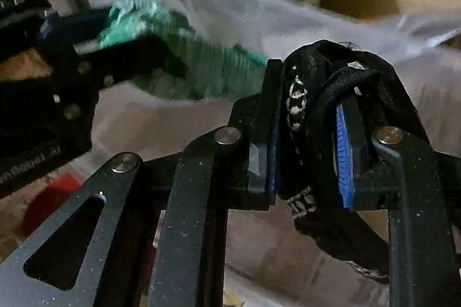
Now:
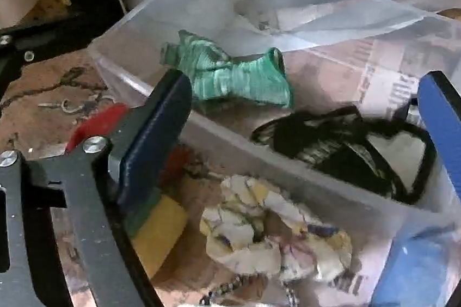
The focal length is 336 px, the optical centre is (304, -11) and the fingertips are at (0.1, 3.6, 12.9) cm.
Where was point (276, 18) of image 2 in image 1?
[260, 46]
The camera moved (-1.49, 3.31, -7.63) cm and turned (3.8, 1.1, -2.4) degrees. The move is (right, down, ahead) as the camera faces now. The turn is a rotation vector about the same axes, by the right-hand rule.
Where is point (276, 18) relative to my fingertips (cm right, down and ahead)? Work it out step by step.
Same point in image 1: (260, 46)
Lens distortion: small
Without the rotation = (260, 46) rotated by (-3.8, -1.1, 2.4) degrees = (250, 67)
Shift in y = 67 - 18 = 49 px
Pixels from centre = 67 - (-11) = 78 px
Depth = (focal length * move down - pixels from centre * move ahead) / shift = (336 * 3.31 - 78 * (-7.63)) / 49 = (1112.16 - (-595.14)) / 49 = 1707.3 / 49 = 34.8 cm
Right of the camera = (x - centre x) * depth / focal length = (276 - 304) * 34.8 / 336 = -2.9 cm
Down from the camera = (y - centre y) * depth / focal length = (18 - (-11)) * 34.8 / 336 = 3.0 cm
Offset = (right, down, depth) - fingertips = (-2.9, 3.0, 34.8) - (0.1, 3.6, 12.9) = (-3.0, -0.6, 21.9) cm
Would closing now pinch that exact spot? no
